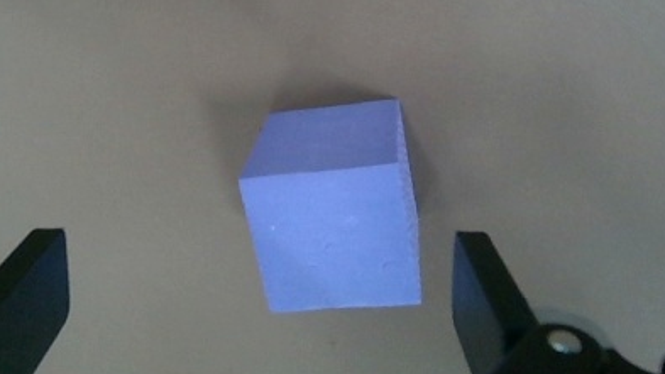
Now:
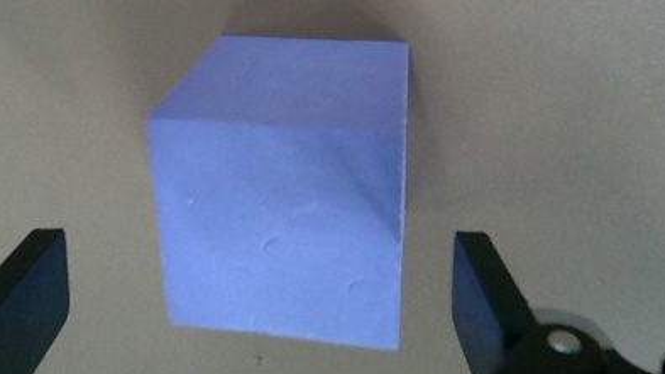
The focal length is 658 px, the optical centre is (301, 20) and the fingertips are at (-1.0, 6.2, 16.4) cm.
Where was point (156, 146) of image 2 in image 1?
[247, 196]
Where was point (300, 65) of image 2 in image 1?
[327, 127]
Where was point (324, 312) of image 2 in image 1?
[369, 286]
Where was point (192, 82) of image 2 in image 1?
[260, 150]
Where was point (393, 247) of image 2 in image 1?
[404, 236]
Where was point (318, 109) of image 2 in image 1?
[344, 155]
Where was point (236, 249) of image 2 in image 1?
[307, 254]
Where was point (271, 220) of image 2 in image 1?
[326, 231]
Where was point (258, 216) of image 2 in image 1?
[318, 230]
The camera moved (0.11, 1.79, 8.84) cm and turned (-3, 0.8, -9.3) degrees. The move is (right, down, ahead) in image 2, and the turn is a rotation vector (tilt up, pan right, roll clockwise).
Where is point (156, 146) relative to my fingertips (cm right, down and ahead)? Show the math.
Match in image 1: (247, 196)
Lens distortion: small
With the camera's turn undone = (247, 196) rotated by (3, -0.8, 9.3) degrees = (214, 148)
Parallax in x = 214 - 156 = 58 px
Pixels from centre = 214 - 301 = -87 px
Depth = (focal length * move right - pixels from centre * move ahead) / parallax = (658 * 0.11 - (-87) * 8.84) / 58 = (72.38 - (-769.08)) / 58 = 841.46 / 58 = 14.5 cm
Right of the camera = (x - centre x) * depth / focal length = (156 - 301) * 14.5 / 658 = -3.2 cm
Down from the camera = (y - centre y) * depth / focal length = (146 - 20) * 14.5 / 658 = 2.8 cm
Offset = (right, down, depth) - fingertips = (-3.2, 2.8, 14.5) - (-1.0, 6.2, 16.4) = (-2.2, -3.4, -1.9) cm
Would the fingertips close on that exact spot? no
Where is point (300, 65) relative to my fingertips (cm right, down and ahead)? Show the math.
Match in image 1: (327, 127)
Lens distortion: small
With the camera's turn undone = (327, 127) rotated by (3, -0.8, 9.3) degrees = (303, 94)
Parallax in y = 94 - 65 = 29 px
Pixels from centre = 94 - 20 = 74 px
Depth = (focal length * move down - pixels from centre * move ahead) / parallax = (658 * 1.79 - 74 * 8.84) / 29 = (1177.82 - 654.16) / 29 = 523.66 / 29 = 18.1 cm
Right of the camera = (x - centre x) * depth / focal length = (300 - 301) * 18.1 / 658 = 0.0 cm
Down from the camera = (y - centre y) * depth / focal length = (65 - 20) * 18.1 / 658 = 1.2 cm
Offset = (right, down, depth) - fingertips = (0.0, 1.2, 18.1) - (-1.0, 6.2, 16.4) = (1.0, -5.0, 1.7) cm
Would the fingertips close on that exact spot? no
